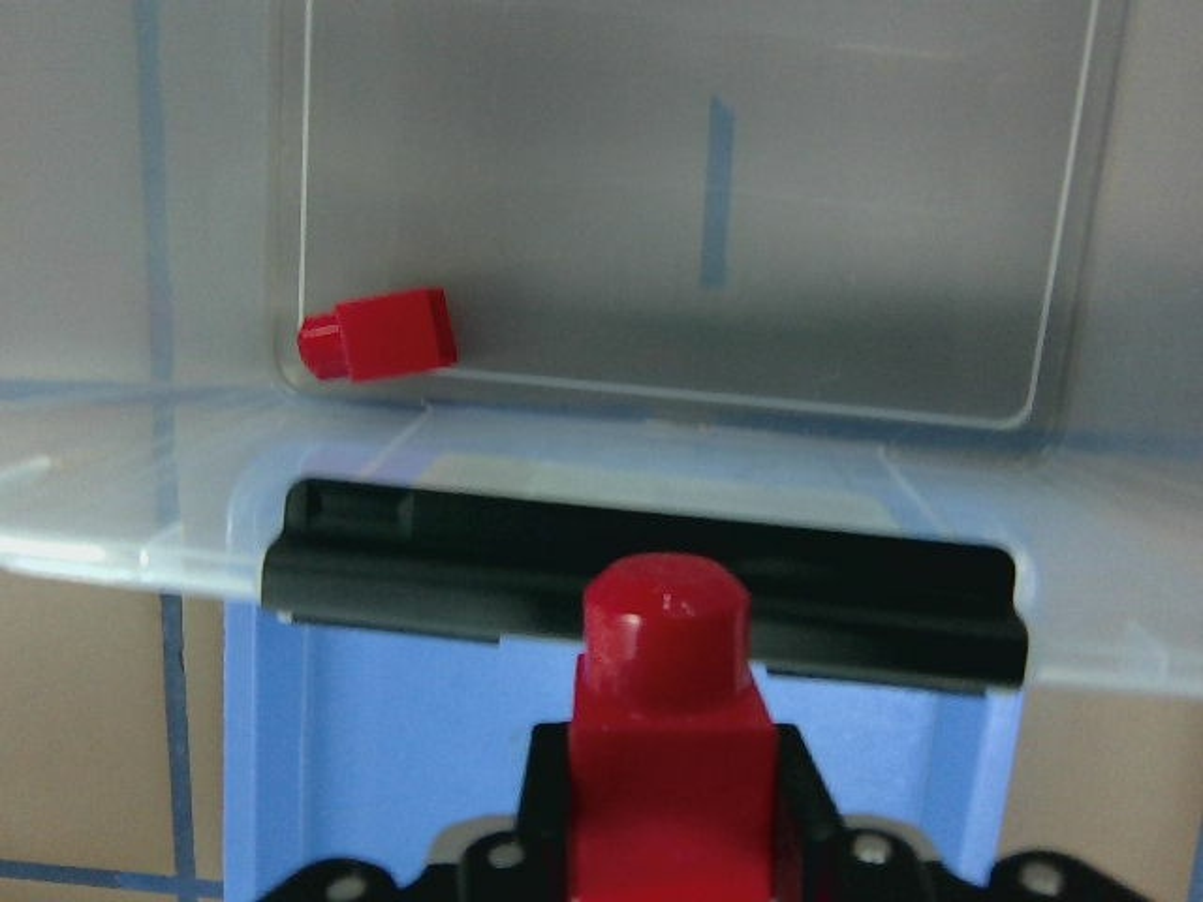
- Give your best guess for how wide the red block at (x=386, y=337) is.
- 0.03 m
- Give the depth of the red block at (x=386, y=337) relative to the camera.
- 0.34 m
- How long do you think the red block at (x=386, y=337) is?
- 0.06 m
